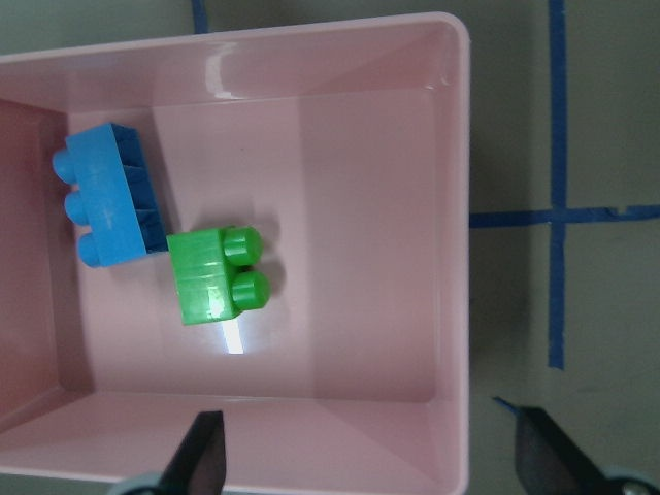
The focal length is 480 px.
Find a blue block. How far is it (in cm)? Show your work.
Location: (101, 160)
Opposite edges: (89, 130), (126, 260)
Apparent span = sqrt((126 - 89)^2 + (260 - 130)^2) = 135 px
Physical span ≈ 9.4 cm
Depth = focal length * physical span / apparent span = 480 * 9.4 / 135 = 33.4 cm
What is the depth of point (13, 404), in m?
0.34
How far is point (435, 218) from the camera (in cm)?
32.9
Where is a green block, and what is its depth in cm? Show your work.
Location: (211, 258)
Opposite edges: (212, 229), (227, 319)
Apparent span = sqrt((227 - 212)^2 + (319 - 229)^2) = 91 px
Physical span ≈ 6.2 cm
Depth = focal length * physical span / apparent span = 480 * 6.2 / 91 = 32.7 cm
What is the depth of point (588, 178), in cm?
31.2
